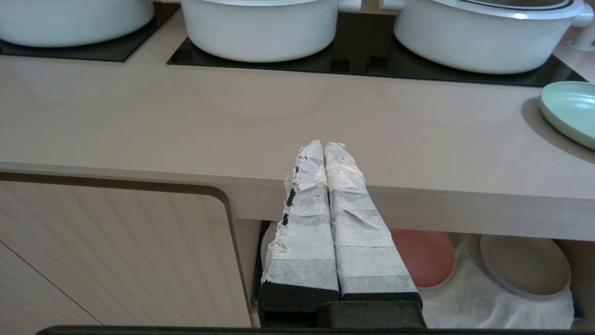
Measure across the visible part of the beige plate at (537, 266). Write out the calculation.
Physical size ≈ 20.1 cm
Endpoints: (484, 263), (570, 269)
Size in pixels = √((570 - 484)² + (269 - 263)²) = 86 px
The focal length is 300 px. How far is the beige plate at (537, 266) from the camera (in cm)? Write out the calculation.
Depth = focal length · physical size / size in pixels = 300 · 20.1 / 86 = 70.1 cm
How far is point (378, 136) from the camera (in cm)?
43.2
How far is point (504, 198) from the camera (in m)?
0.374
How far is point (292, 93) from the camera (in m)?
0.498
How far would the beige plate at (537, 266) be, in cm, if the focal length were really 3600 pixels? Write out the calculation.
Depth = focal length · physical size / size in pixels = 3600 · 20.1 / 86 = 841.4 cm
